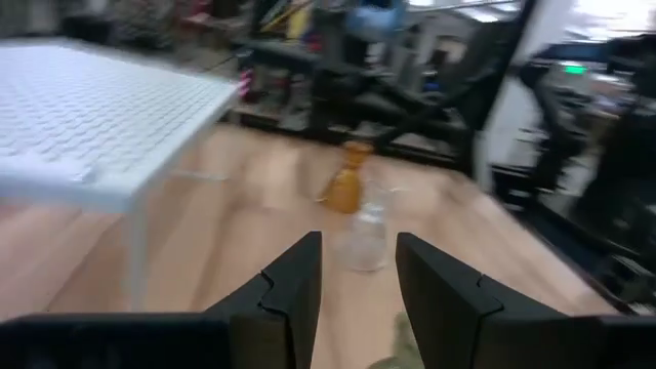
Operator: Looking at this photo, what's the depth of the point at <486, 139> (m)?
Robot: 0.760 meters
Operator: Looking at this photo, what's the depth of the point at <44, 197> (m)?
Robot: 0.138 meters
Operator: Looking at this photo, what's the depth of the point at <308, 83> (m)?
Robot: 0.709 meters
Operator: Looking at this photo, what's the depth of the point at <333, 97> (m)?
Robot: 0.711 meters
